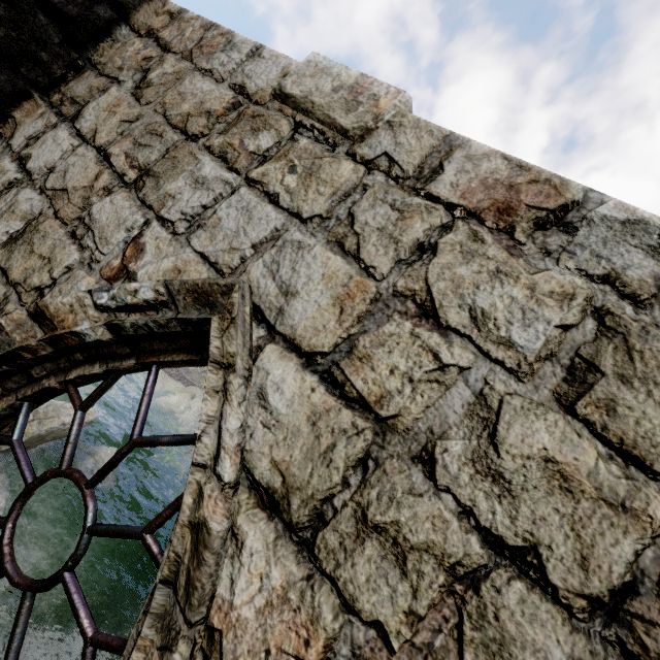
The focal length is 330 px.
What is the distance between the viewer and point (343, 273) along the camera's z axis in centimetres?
132

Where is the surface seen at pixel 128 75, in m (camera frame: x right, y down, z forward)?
(-1.38, -1.74, 2.26)

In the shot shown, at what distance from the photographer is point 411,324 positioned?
1.18 metres

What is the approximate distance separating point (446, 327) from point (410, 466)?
18.7 inches

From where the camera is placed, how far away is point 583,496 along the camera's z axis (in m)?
0.90

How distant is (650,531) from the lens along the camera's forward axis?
0.84 meters

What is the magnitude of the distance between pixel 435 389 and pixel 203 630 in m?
1.01

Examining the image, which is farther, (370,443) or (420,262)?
(420,262)

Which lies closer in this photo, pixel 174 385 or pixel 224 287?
pixel 224 287

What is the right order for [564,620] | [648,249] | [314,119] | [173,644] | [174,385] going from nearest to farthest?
[564,620] < [173,644] < [648,249] < [314,119] < [174,385]

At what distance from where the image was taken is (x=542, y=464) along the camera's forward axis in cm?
94

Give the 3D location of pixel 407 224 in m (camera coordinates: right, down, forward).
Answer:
(0.31, -0.43, 1.33)

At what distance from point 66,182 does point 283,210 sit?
1485 mm

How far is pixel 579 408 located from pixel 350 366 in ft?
2.29

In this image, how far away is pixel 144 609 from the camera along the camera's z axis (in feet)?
3.89

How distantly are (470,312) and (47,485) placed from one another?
21.8 m

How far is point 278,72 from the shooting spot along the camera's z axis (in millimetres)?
1888

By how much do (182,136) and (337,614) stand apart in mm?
2294

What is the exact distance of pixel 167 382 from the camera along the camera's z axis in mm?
35688

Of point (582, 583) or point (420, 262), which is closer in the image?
point (582, 583)

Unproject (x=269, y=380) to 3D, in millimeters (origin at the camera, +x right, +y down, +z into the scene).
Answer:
(-224, 186, 1226)

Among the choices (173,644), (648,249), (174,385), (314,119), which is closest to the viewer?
(173,644)

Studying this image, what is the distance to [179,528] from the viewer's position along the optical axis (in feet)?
3.54
